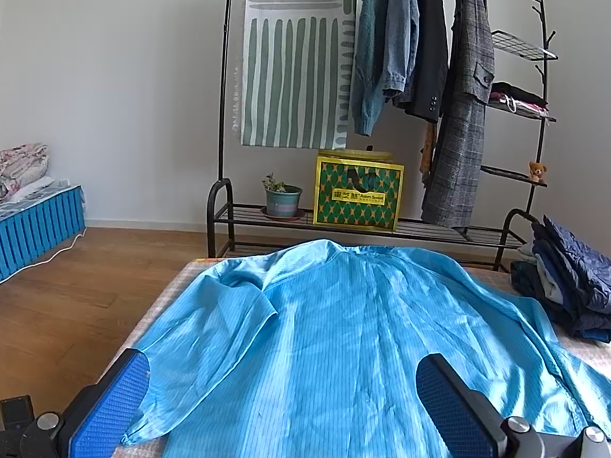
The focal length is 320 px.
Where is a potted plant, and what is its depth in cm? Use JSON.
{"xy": [282, 197], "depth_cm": 128.5}
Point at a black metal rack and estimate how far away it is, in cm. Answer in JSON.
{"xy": [219, 215], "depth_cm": 135.6}
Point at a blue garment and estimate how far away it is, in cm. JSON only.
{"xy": [303, 447], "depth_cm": 31.5}
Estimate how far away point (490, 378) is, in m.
0.390
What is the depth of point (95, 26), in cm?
138.7
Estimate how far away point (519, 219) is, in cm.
131.2
